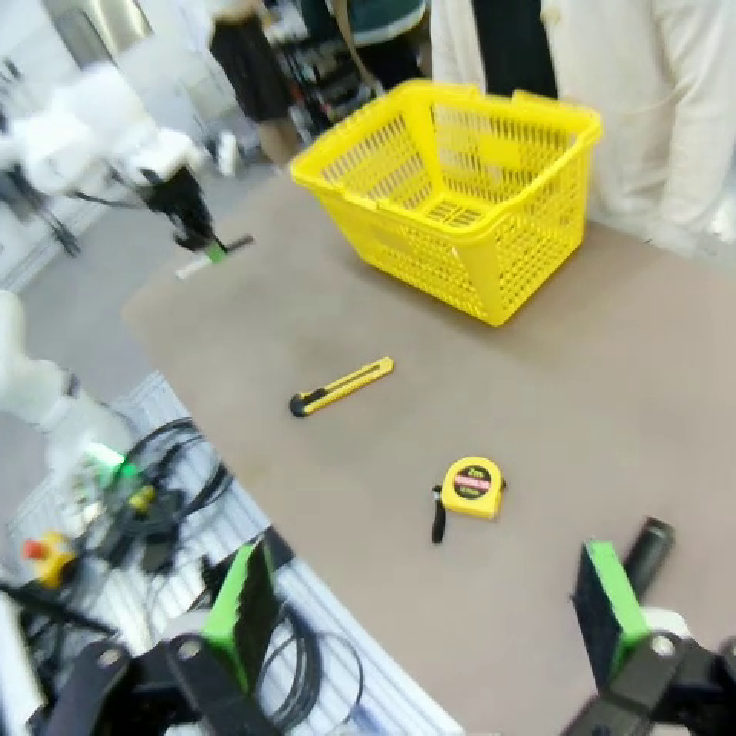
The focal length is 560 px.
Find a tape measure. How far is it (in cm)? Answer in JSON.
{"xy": [471, 489], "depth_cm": 54.6}
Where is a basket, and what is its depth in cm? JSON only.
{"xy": [454, 187], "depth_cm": 86.0}
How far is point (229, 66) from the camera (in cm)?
221.9
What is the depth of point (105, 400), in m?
2.375
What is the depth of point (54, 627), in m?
0.734
